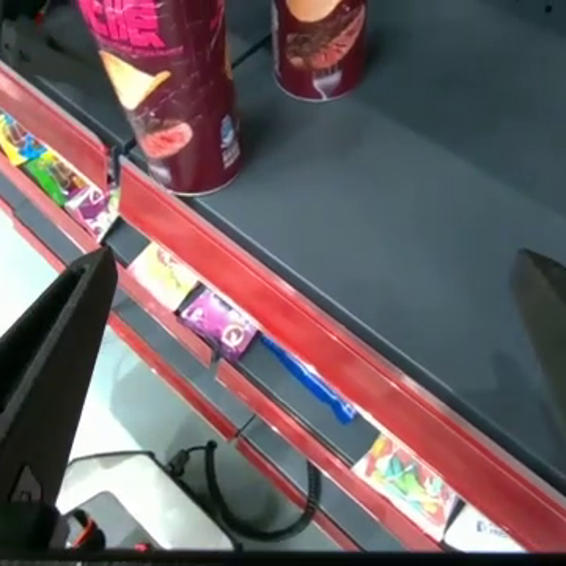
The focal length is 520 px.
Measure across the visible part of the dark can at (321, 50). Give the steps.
True size ≈ 6.1 cm
Edges: (274, 50), (365, 50)
Apparent size = 365 − 274 = 91 px
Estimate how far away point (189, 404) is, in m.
1.138
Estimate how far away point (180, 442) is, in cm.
115.2
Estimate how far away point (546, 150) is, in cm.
33.8
